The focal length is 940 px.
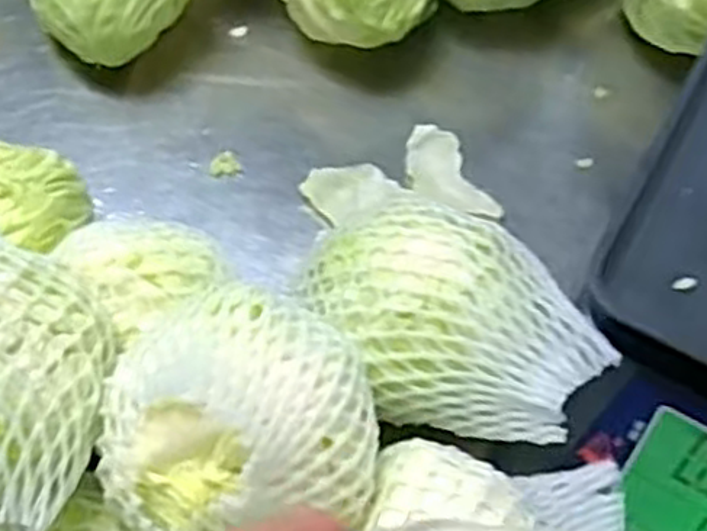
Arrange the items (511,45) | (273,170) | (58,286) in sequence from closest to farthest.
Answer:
1. (58,286)
2. (273,170)
3. (511,45)

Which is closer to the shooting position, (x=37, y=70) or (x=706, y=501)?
(x=706, y=501)

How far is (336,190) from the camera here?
24.84 inches

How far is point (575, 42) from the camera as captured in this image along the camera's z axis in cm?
71.5

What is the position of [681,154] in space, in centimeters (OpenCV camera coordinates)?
(16.7, -5.8, 50.9)

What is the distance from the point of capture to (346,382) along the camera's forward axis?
1.399 feet

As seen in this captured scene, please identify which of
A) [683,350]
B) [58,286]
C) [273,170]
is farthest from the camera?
[273,170]

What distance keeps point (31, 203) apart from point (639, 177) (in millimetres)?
328

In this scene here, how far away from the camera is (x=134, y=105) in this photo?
677 millimetres

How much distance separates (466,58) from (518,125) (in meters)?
0.065

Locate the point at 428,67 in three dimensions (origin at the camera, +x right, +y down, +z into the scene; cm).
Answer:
(5.5, -14.7, 70.8)

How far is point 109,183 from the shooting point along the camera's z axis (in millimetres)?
634

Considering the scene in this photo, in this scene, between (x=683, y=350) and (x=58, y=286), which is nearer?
(x=58, y=286)

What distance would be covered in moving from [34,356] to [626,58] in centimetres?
49.3

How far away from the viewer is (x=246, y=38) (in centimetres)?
70.3

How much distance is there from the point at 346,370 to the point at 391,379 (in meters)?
0.062

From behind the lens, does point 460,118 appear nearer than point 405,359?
No

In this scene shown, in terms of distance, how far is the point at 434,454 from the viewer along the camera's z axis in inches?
18.35

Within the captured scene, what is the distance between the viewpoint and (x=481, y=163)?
2.140ft

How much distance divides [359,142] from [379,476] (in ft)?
0.964

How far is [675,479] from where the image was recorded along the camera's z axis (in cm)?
48.9

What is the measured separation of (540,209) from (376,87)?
0.151 m

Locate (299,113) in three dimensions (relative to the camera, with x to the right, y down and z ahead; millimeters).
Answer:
(-39, -109, 675)
